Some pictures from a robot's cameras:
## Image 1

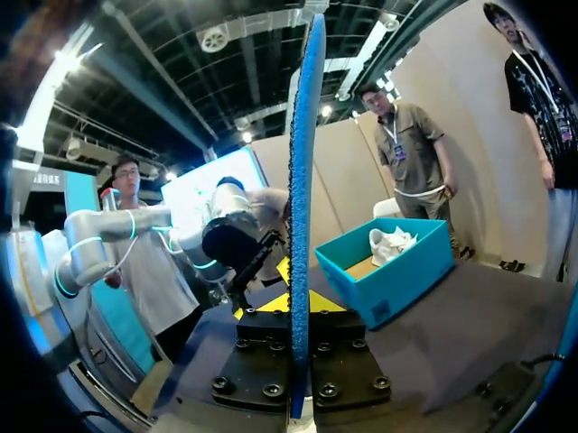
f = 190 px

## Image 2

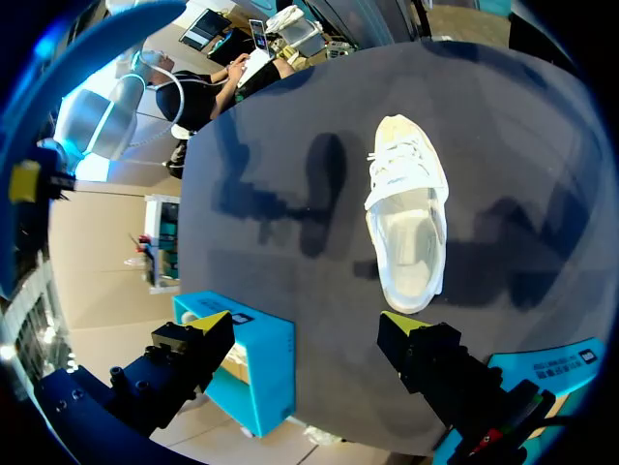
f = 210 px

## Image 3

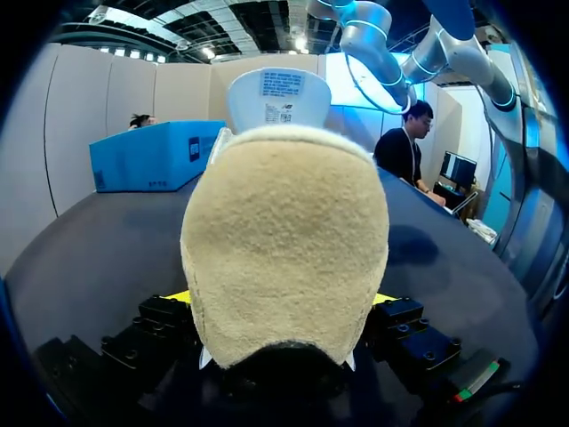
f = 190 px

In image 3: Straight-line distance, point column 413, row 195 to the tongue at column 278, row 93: 0.47 metres.
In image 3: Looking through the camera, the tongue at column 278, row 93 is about 0.13 metres away.
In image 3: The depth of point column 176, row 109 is 1.89 metres.
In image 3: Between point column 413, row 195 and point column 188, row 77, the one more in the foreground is point column 413, row 195.
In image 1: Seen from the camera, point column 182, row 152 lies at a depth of 5.14 metres.
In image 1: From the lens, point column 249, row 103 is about 4.78 metres away.
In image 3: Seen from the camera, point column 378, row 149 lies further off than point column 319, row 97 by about 0.93 metres.
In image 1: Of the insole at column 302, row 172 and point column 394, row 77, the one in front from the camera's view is the insole at column 302, row 172.
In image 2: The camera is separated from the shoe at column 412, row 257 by 0.25 metres.
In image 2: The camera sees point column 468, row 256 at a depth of 0.24 metres.
